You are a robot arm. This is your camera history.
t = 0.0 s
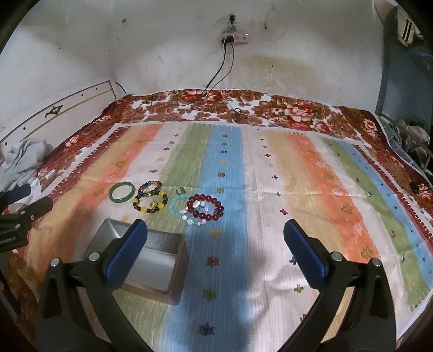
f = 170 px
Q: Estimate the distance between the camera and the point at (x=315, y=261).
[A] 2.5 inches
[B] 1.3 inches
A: A
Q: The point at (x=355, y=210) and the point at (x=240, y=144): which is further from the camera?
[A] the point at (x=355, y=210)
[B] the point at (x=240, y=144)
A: B
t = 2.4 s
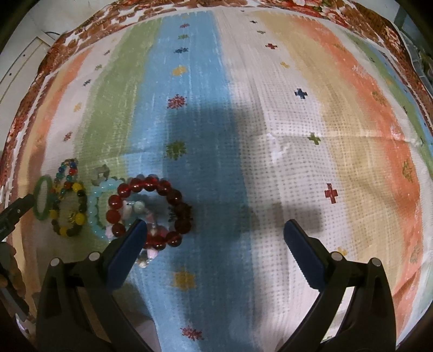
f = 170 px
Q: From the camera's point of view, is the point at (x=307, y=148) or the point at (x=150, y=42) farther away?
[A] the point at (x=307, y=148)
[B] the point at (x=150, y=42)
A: B
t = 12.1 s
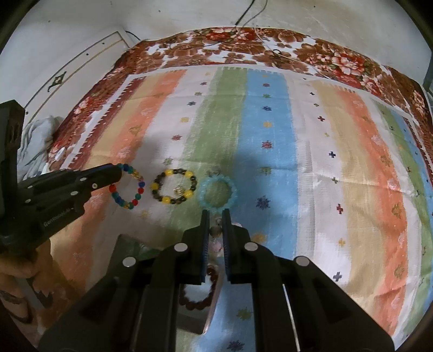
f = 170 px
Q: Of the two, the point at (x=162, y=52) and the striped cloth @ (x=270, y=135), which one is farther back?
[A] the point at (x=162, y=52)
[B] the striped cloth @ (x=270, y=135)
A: A
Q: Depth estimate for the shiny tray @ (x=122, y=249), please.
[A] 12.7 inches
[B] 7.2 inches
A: B
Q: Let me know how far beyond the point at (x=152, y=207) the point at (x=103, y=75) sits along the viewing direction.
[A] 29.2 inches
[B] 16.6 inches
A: B
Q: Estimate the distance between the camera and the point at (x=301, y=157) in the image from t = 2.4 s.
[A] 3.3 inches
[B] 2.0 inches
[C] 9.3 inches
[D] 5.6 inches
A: D
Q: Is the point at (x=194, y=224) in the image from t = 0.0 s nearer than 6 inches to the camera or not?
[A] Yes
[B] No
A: B
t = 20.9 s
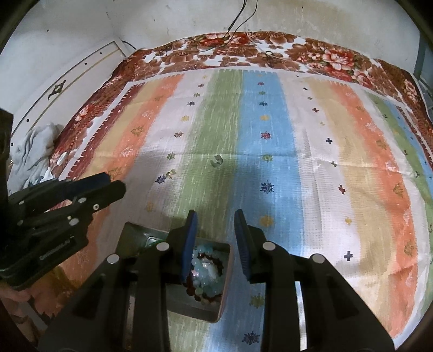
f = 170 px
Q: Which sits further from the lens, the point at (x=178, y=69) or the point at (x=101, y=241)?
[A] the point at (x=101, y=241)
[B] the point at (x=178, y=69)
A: B
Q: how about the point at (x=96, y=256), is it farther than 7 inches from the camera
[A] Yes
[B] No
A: A
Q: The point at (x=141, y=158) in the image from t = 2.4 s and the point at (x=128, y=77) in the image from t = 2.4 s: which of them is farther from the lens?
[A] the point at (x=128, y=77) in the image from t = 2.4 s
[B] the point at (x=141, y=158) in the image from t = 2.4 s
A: A
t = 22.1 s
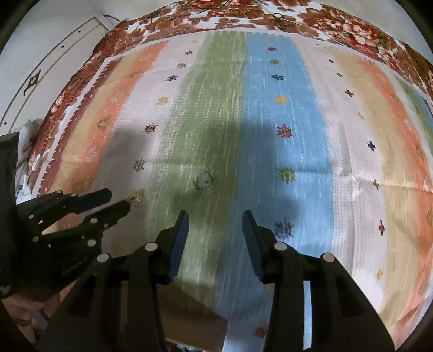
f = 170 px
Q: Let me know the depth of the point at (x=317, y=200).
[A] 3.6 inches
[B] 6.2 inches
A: B
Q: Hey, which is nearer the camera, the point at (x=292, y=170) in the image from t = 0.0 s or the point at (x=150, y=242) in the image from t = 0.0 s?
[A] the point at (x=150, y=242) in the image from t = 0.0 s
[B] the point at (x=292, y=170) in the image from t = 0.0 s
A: A
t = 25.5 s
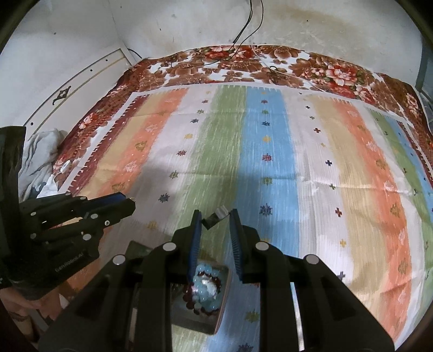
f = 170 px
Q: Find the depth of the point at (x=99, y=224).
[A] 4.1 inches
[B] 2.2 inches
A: A
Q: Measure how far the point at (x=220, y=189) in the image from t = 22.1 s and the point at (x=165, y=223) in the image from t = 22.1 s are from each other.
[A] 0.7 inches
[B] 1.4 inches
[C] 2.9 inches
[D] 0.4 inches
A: C
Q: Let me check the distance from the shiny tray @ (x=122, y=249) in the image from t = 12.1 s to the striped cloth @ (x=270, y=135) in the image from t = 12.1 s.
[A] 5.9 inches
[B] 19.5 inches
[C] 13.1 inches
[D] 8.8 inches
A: C
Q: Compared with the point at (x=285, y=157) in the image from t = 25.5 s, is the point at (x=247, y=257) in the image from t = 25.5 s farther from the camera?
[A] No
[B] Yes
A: A
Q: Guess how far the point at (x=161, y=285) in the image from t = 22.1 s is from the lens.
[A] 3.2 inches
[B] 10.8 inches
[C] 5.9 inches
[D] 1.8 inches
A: C
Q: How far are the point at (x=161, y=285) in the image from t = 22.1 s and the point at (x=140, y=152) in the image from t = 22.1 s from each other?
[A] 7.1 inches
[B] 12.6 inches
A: A
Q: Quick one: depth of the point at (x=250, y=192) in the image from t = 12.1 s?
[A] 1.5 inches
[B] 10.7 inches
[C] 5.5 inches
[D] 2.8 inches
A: B
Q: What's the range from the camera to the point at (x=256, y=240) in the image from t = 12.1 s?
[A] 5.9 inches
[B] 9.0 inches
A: B
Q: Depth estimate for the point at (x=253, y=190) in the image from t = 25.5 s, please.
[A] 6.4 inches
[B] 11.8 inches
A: B
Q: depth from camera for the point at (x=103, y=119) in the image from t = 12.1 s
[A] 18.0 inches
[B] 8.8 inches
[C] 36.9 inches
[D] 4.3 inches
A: A
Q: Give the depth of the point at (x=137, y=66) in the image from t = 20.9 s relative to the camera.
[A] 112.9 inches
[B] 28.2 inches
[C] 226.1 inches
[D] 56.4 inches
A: B
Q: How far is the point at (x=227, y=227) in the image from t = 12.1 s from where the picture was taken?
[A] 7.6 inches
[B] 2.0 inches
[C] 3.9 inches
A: C
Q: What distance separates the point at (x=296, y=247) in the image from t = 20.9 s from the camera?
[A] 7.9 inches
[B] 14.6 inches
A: A
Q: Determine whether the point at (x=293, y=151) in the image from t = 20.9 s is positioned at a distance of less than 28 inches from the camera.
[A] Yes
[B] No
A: A
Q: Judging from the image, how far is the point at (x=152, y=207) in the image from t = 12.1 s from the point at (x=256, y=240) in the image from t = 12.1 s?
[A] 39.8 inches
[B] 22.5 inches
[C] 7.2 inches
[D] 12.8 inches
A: C
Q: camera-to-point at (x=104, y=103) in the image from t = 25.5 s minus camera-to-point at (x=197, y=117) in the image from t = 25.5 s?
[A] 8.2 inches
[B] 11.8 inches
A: A
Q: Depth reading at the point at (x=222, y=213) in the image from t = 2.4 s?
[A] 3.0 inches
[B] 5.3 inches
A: B
